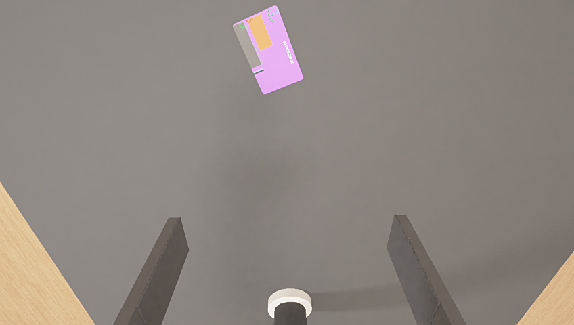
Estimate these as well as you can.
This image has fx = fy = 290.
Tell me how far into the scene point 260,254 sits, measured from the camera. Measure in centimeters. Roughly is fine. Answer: approx. 52 centimeters
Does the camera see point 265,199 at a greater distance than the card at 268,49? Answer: yes
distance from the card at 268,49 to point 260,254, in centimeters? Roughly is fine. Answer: approx. 36 centimeters
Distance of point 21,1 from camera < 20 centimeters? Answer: no
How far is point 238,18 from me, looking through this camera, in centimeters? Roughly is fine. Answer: approx. 31 centimeters
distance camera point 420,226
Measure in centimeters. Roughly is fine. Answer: approx. 49 centimeters
